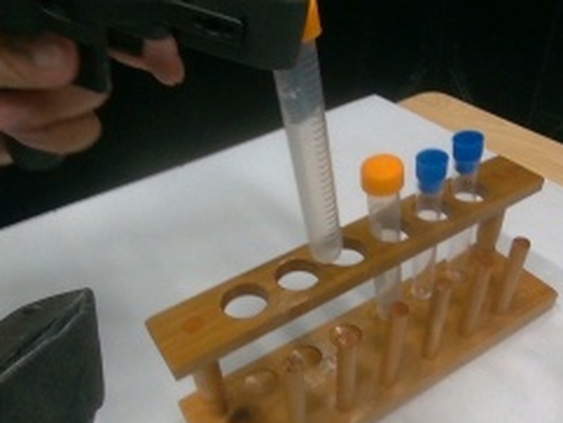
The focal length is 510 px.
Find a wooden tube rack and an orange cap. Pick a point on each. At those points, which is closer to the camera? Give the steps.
Wooden tube rack: pixel (269, 414), depth: about 27.5 cm
Orange cap: pixel (381, 167), depth: about 24.2 cm
Depths: 24.2 < 27.5
Answer: orange cap
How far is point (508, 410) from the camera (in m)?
0.285
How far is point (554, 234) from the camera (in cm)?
39.3
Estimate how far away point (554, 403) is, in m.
0.286
